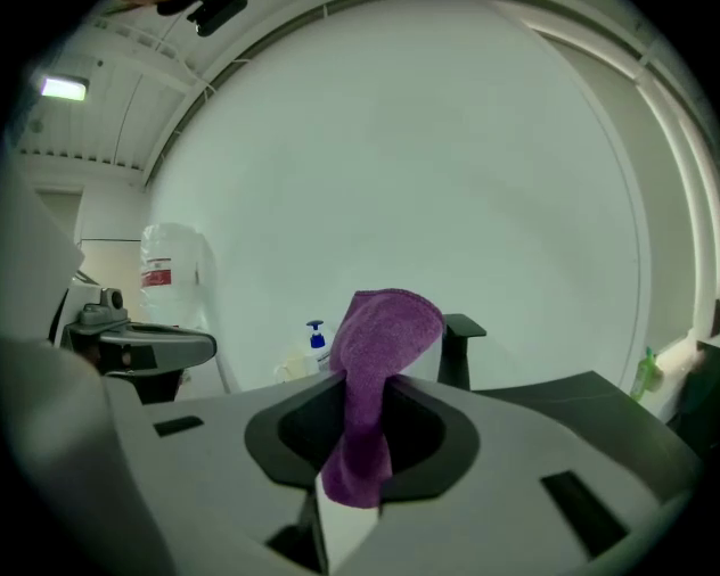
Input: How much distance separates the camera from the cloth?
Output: 0.089 m.
